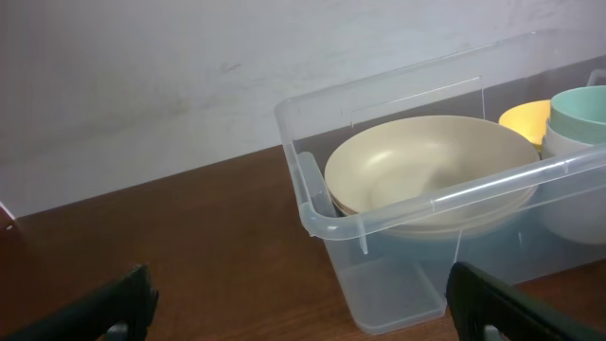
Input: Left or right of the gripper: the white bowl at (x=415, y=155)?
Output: Right.
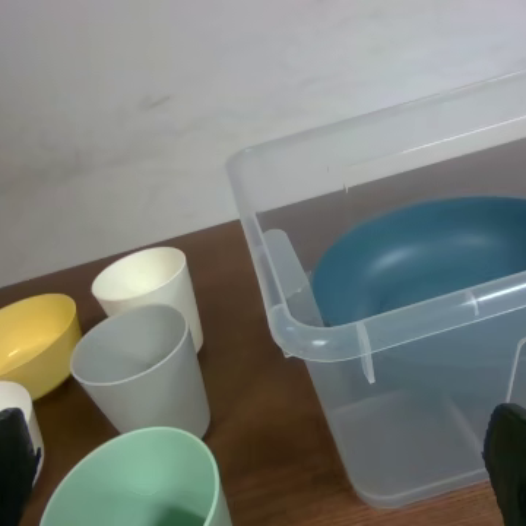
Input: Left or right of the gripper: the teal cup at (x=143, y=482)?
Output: Left.
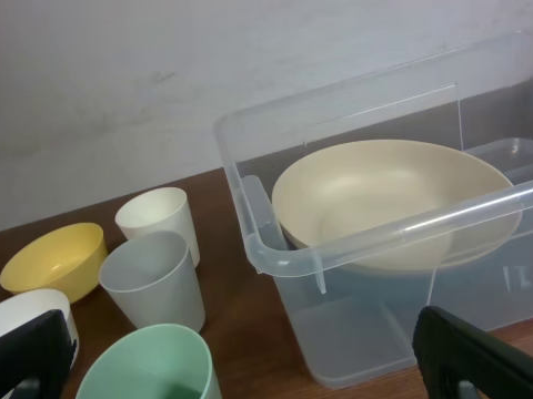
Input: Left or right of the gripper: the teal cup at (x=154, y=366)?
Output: Left.
